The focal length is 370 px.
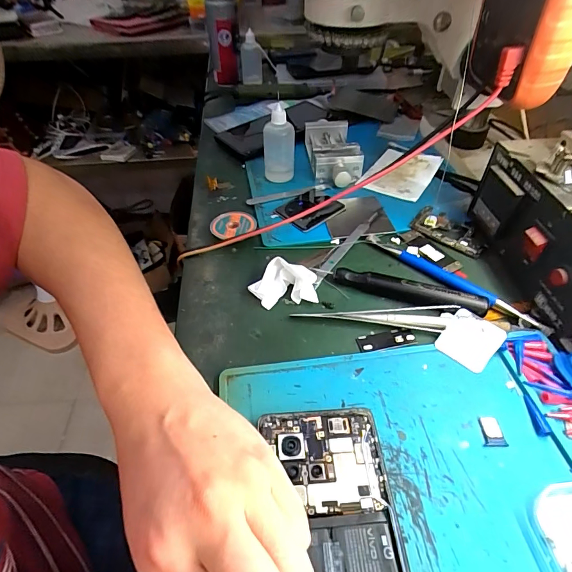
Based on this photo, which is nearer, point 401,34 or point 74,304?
point 74,304

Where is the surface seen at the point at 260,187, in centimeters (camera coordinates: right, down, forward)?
(-3.1, -11.9, 45.2)

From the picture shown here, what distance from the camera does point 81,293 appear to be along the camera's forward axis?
0.239 m

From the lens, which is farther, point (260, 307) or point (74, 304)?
point (260, 307)

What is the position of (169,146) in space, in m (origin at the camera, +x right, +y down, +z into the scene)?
(-0.317, -0.380, 1.019)

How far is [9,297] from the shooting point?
1310 mm

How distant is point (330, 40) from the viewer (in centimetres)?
35.2

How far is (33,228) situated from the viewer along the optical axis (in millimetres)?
260

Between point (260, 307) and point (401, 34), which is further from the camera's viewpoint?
point (401, 34)

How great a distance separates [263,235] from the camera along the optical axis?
0.368 m

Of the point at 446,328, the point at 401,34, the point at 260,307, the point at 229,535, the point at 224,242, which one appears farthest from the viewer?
the point at 401,34

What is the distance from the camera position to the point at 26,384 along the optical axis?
3.706ft

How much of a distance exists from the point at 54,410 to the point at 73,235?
100.8 centimetres

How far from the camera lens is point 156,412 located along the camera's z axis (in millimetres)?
196

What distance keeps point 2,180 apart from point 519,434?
385mm

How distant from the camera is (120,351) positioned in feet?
0.715

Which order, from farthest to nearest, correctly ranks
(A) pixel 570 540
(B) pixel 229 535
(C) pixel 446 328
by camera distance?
(C) pixel 446 328 → (A) pixel 570 540 → (B) pixel 229 535

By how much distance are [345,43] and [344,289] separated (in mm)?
226

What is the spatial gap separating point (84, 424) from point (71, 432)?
0.120 ft

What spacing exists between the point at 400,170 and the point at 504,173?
0.155 meters

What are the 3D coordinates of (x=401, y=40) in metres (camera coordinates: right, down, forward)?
(0.229, -0.490, 0.746)

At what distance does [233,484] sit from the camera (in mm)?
163

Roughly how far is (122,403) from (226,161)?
0.382m
